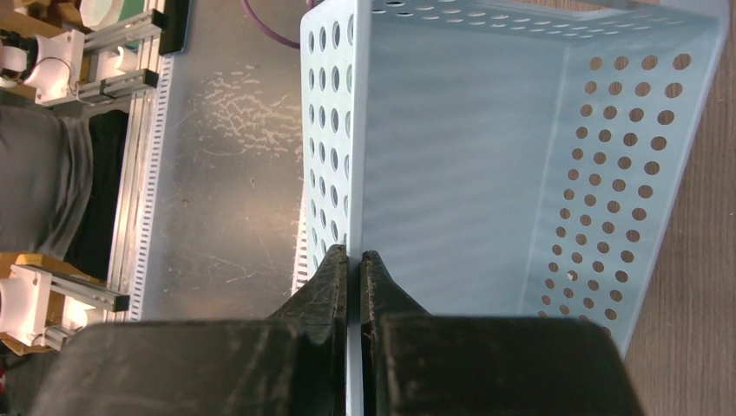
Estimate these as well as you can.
Estimate depth: pixel (23,20). Use centimetres. Return JSON.
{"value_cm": 209.9}
For my depth test, please say which of pixel (72,212) and pixel (513,47) is the farther object. Return JSON.
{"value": "pixel (72,212)"}
Measure the straight-line distance from pixel (259,100) to pixel (661,263). Use centimetres. Return JSON.
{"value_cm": 53.3}
Work out whether pixel (259,100) or pixel (661,263) is the more distant one. Return JSON.
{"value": "pixel (259,100)"}
If I'm looking through this camera, how far away is pixel (239,310) in centimetres? Return JSON.
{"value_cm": 55.2}
please estimate depth for pixel (245,108)
Use centimetres. Return JSON.
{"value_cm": 58.5}
How much is the distance from pixel (72,212) to pixel (23,20) in centimetres? Return JSON.
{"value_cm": 206.3}
